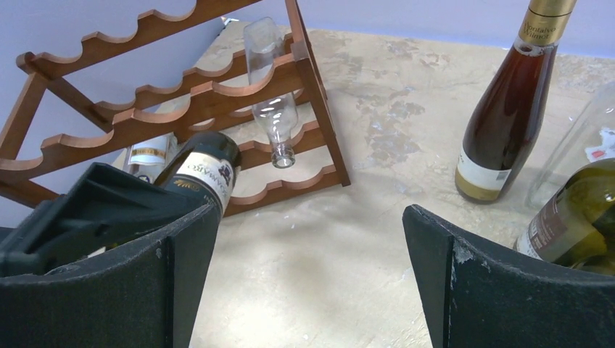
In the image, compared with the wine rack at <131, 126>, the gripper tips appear lower.
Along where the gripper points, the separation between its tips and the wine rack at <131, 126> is 7.1 inches.
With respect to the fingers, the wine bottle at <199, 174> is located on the left.
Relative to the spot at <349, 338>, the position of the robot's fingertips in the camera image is higher.
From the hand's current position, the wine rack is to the left.
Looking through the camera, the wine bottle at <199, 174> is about 12.0 inches away.
